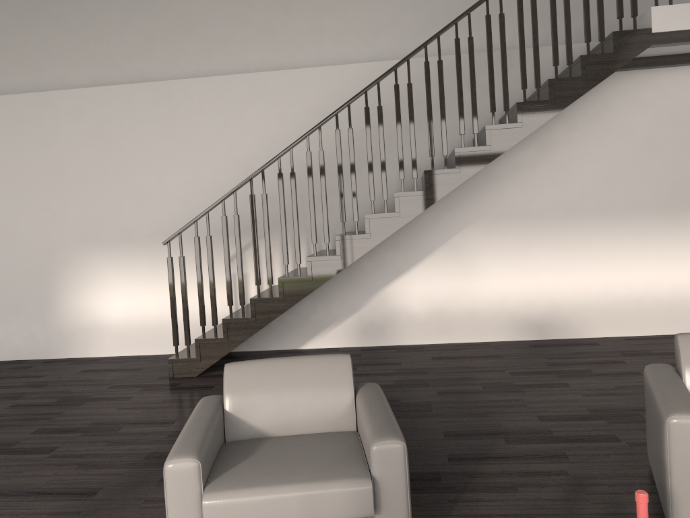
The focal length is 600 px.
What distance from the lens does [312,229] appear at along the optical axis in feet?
17.7

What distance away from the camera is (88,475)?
3468mm

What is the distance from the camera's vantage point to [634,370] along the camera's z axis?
489cm

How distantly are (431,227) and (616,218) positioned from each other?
73.3 inches

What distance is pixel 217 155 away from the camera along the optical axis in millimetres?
6482

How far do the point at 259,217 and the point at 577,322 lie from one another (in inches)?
138

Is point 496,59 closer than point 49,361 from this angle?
Yes

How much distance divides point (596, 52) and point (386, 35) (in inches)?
103

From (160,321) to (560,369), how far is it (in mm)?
4190

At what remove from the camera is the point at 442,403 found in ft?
14.3

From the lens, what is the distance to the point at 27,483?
3.41 meters

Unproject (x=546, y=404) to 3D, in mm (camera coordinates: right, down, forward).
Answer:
(1417, 1186, 4206)

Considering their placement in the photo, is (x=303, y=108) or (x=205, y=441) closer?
(x=205, y=441)

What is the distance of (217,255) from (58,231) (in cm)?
185

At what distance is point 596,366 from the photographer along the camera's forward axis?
5.08m

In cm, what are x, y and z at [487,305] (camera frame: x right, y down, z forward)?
(149, 73, 624)

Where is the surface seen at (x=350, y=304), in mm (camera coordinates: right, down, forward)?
(61, 735, 6396)

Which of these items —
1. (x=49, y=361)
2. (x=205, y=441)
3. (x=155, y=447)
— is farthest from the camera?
(x=49, y=361)

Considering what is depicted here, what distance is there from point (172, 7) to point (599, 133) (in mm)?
5285

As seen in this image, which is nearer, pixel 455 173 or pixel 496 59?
pixel 455 173

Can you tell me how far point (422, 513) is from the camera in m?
2.80

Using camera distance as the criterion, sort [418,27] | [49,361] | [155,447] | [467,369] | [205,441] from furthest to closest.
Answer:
[418,27]
[49,361]
[467,369]
[155,447]
[205,441]

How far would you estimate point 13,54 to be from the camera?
7.74 m
